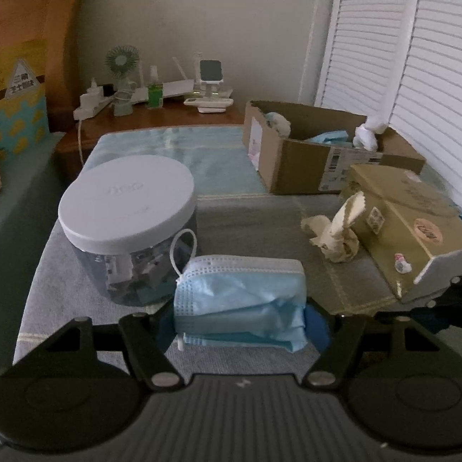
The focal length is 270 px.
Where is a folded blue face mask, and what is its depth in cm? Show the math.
Location: (239, 302)
Endpoints: (174, 302), (305, 304)
Apparent size = sqrt((305 - 174)**2 + (304 - 302)**2) = 131 px
Actual size ~ 6.8 cm
Distance = focal length * actual size / apparent size = 270 * 6.8 / 131 = 14.0 cm
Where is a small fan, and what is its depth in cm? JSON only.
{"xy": [122, 60], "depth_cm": 53.9}
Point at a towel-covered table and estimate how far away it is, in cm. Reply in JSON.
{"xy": [246, 213], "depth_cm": 26.4}
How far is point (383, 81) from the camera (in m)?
0.52
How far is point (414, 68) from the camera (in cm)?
37.9
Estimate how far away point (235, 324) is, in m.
0.13
